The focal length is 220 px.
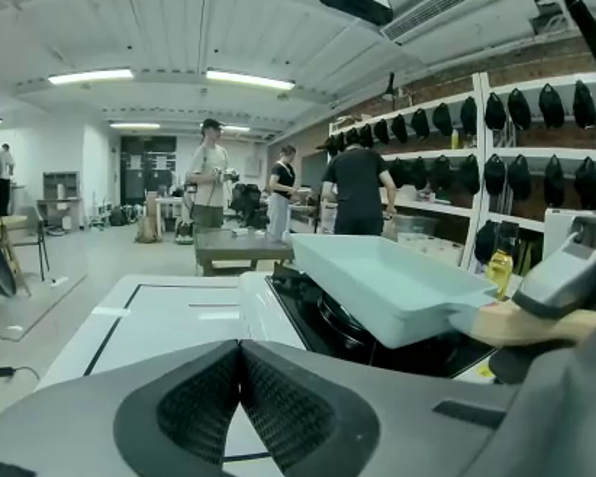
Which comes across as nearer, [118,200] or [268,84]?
[268,84]

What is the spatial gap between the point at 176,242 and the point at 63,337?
2.85 metres

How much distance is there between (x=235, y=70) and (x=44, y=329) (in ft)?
14.00

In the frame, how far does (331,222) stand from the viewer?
10.588 ft

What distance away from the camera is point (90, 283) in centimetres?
169.0

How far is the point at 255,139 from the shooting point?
5.16m

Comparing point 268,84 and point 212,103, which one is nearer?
point 268,84

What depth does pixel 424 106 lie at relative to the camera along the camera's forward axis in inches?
71.07

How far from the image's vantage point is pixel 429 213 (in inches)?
94.49

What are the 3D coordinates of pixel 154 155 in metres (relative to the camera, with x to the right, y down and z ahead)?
(-3.414, -2.082, 4.401)

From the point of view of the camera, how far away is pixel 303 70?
3.11 meters

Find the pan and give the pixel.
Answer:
(389, 280)

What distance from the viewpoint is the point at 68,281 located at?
1.58 meters

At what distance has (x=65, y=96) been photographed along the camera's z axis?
7.552 feet

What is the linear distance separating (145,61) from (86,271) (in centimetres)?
327.0

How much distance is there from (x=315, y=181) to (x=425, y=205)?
2.55 meters

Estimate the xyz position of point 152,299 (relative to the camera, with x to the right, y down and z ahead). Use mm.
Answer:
(-264, 118, 341)

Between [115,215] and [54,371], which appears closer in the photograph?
[54,371]
